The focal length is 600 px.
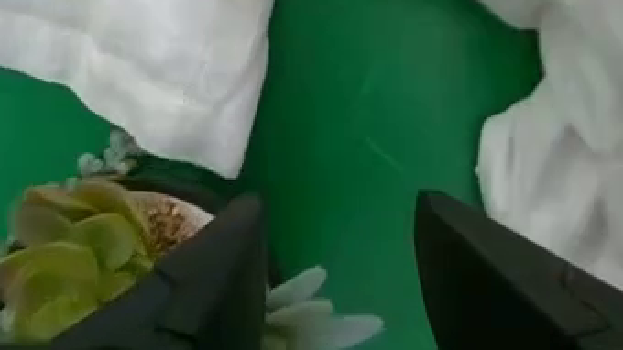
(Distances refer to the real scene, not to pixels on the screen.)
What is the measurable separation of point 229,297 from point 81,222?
0.118m

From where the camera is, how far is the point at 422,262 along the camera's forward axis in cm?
10.5

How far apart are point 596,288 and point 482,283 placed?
14mm

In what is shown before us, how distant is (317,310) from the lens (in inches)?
6.64

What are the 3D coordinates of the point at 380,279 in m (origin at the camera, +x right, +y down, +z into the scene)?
(0.029, 0.044, 0.256)

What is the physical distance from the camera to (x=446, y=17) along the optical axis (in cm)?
24.0

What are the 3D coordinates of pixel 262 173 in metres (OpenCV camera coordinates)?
(-0.021, -0.001, 0.250)

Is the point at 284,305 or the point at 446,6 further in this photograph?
the point at 446,6

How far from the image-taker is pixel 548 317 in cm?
6.7

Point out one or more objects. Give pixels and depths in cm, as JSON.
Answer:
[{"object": "plant", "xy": [76, 257], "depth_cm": 17.5}, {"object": "white garment hem", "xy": [105, 2], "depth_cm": 21.5}]

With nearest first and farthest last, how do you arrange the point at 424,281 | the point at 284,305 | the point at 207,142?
the point at 424,281 → the point at 284,305 → the point at 207,142

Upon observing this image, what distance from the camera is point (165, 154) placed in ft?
0.726

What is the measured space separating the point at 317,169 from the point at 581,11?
121 millimetres

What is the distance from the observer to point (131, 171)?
0.238 metres

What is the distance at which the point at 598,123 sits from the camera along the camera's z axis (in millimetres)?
237

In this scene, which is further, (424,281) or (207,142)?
(207,142)

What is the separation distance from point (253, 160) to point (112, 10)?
83 mm

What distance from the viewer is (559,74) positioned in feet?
0.786
